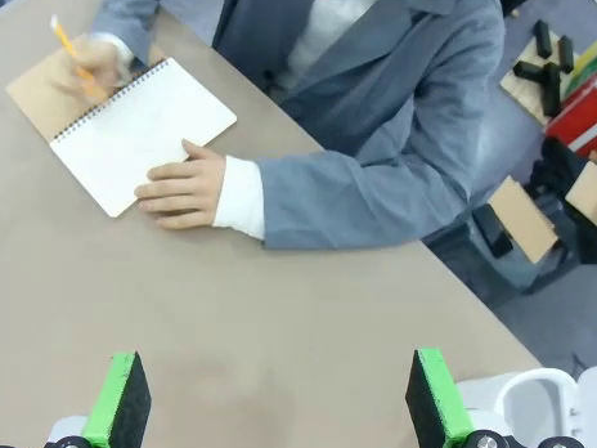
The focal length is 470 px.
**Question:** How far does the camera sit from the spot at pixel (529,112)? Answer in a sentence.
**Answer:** It's roughly 2.022 meters from the lens.

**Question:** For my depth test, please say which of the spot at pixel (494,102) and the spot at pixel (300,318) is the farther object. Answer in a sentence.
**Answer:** The spot at pixel (494,102) is more distant.

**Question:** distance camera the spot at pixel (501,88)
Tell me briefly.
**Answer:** About 2.041 meters from the camera.

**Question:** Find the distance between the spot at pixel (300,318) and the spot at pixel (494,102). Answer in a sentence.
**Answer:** They're about 1.848 meters apart.

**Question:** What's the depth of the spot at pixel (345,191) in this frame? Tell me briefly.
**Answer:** Depth: 0.536 meters.

